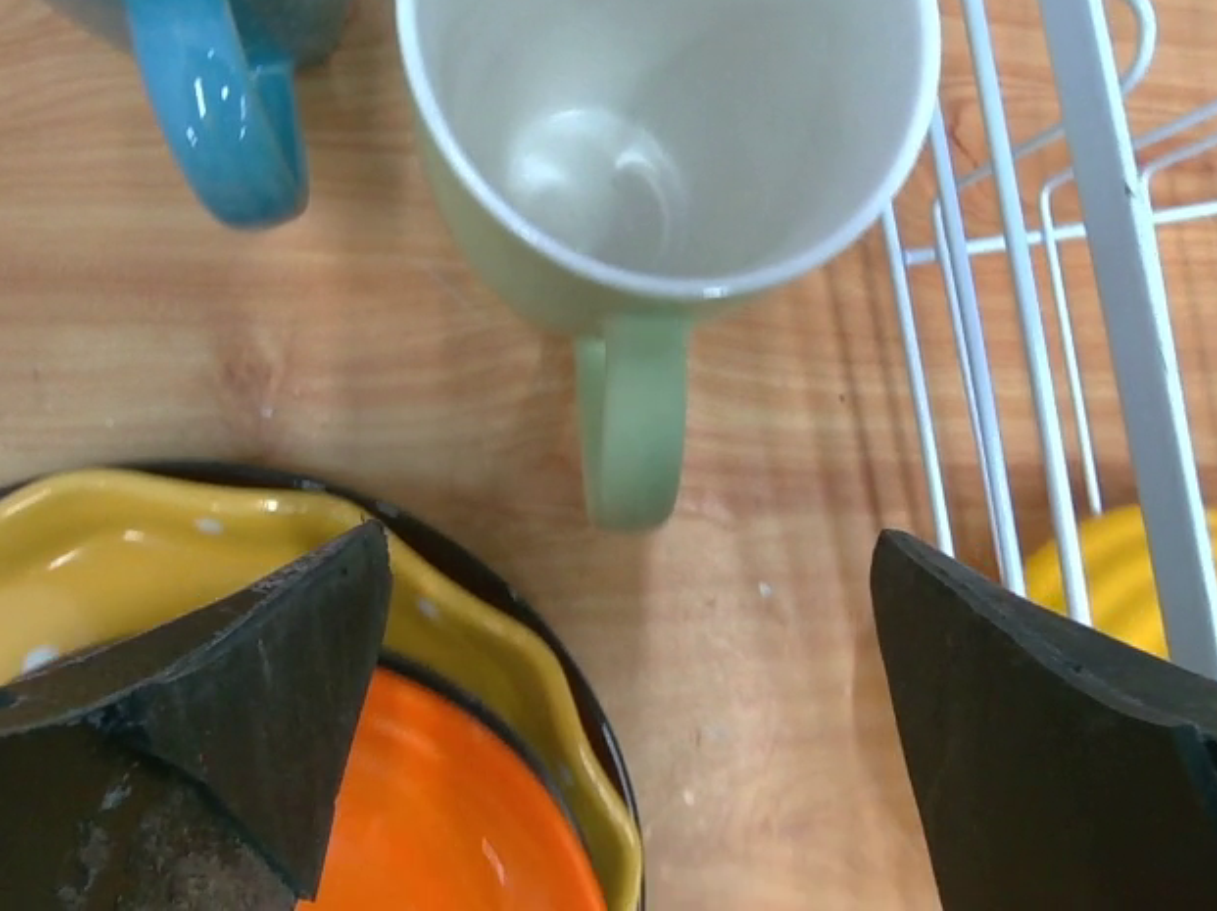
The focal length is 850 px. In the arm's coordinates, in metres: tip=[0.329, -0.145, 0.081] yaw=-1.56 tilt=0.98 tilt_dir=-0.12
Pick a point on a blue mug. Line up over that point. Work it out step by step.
Blue mug: at (216, 28)
Going straight down, the gripper lands at: (581, 537)
Offset right in the picture ≈ -0.067 m
Offset up in the picture ≈ 0.077 m
Picture right, in the arm's axes = (cos(yaw), sin(yaw)) = (cos(-1.56), sin(-1.56)) = (0.011, -1.000)
Picture up, in the arm's axes = (-sin(yaw), cos(yaw)) = (1.000, 0.011)
Move = offset right × picture right + offset up × picture up = -0.067 × (0.011, -1.000) + 0.077 × (1.000, 0.011) = (0.076, 0.068) m
Goal = tip + move = (0.329, -0.145) + (0.076, 0.068) = (0.405, -0.077) m
Distance to move = √(0.076² + 0.068²) = 0.102 m
Lined up before the move (within 0.02 m)? 0.102 ≥ 0.02, so no
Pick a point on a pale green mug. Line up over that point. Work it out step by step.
Pale green mug: at (677, 116)
Going straight down, the gripper lands at: (581, 537)
Offset right in the picture ≈ 0.018 m
Offset up in the picture ≈ 0.102 m
Picture right, in the arm's axes = (cos(yaw), sin(yaw)) = (cos(-1.56), sin(-1.56)) = (0.011, -1.000)
Picture up, in the arm's axes = (-sin(yaw), cos(yaw)) = (1.000, 0.011)
Move = offset right × picture right + offset up × picture up = 0.018 × (0.011, -1.000) + 0.102 × (1.000, 0.011) = (0.102, -0.017) m
Goal = tip + move = (0.329, -0.145) + (0.102, -0.017) = (0.431, -0.162) m
Distance to move = √(0.102² + (-0.017)²) = 0.103 m
Lined up before the move (within 0.02 m)? 0.103 ≥ 0.02, so no
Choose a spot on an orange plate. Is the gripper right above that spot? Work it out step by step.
Orange plate: at (453, 841)
Going straight down, the gripper lands at: (581, 537)
Offset right in the picture ≈ -0.031 m
Offset up in the picture ≈ -0.061 m
Picture right, in the arm's axes = (cos(yaw), sin(yaw)) = (cos(-1.56), sin(-1.56)) = (0.011, -1.000)
Picture up, in the arm's axes = (-sin(yaw), cos(yaw)) = (1.000, 0.011)
Move = offset right × picture right + offset up × picture up = -0.031 × (0.011, -1.000) + (-0.061) × (1.000, 0.011) = (-0.061, 0.030) m
Goal = tip + move = (0.329, -0.145) + (-0.061, 0.030) = (0.268, -0.115) m
Distance to move = √((-0.061)² + 0.030²) = 0.068 m
Lined up (within 0.02 m)? 0.068 ≥ 0.02, so no
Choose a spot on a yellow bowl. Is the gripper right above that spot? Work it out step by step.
Yellow bowl: at (106, 549)
Going straight down, the gripper lands at: (581, 537)
Offset right in the picture ≈ -0.102 m
Offset up in the picture ≈ -0.003 m
Picture right, in the arm's axes = (cos(yaw), sin(yaw)) = (cos(-1.56), sin(-1.56)) = (0.011, -1.000)
Picture up, in the arm's axes = (-sin(yaw), cos(yaw)) = (1.000, 0.011)
Move = offset right × picture right + offset up × picture up = -0.102 × (0.011, -1.000) + (-0.003) × (1.000, 0.011) = (-0.004, 0.102) m
Goal = tip + move = (0.329, -0.145) + (-0.004, 0.102) = (0.325, -0.043) m
Distance to move = √((-0.004)² + 0.102²) = 0.102 m
Lined up (within 0.02 m)? 0.102 ≥ 0.02, so no
